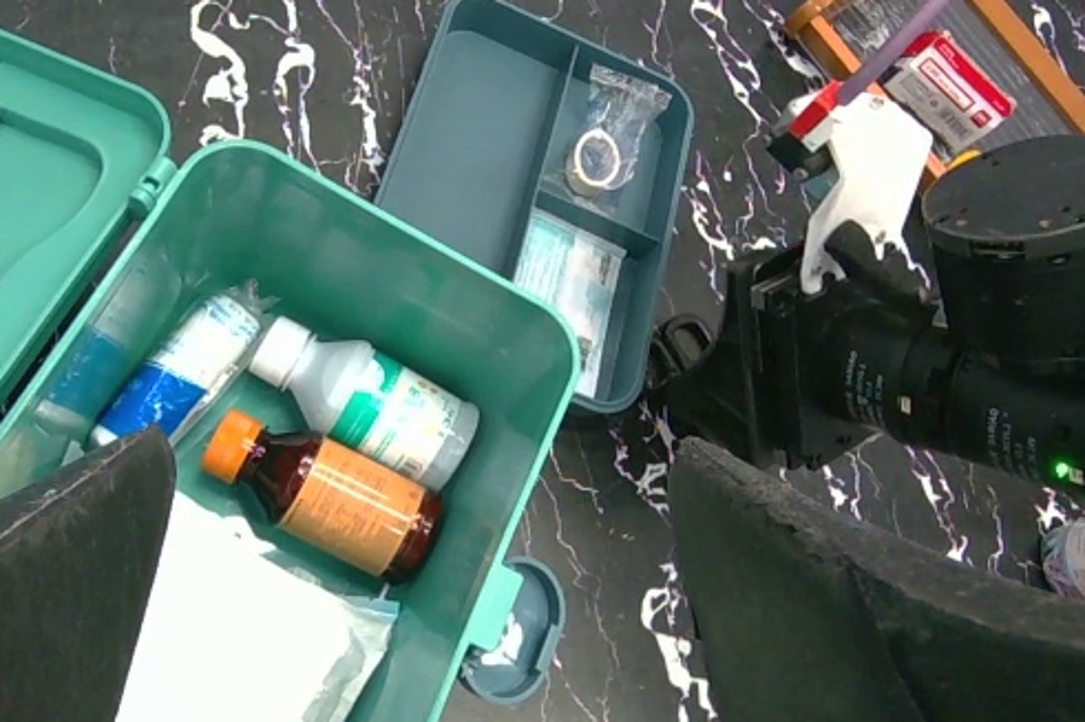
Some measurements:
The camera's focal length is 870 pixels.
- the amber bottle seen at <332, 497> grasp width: 4.1 cm.
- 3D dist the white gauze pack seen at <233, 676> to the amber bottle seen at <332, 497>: 8.0 cm.
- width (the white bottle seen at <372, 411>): 4.2 cm.
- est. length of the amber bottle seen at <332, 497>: 10.0 cm.
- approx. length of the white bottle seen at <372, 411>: 9.9 cm.
